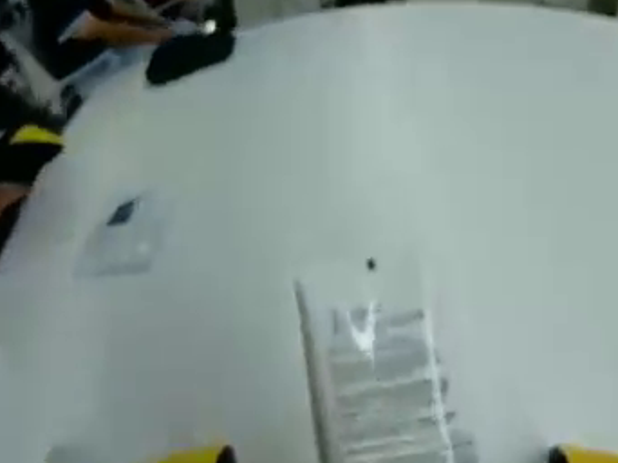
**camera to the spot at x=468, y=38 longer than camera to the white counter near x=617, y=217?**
Yes

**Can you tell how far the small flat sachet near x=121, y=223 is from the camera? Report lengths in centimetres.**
Approx. 22.1 cm

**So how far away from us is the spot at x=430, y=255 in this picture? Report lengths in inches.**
Approx. 6.4 in

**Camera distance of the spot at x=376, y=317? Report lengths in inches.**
Approx. 5.8 in

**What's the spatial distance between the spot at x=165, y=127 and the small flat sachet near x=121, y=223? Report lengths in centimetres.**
Approx. 10.2 cm

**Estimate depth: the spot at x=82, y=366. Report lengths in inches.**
Approx. 6.4 in

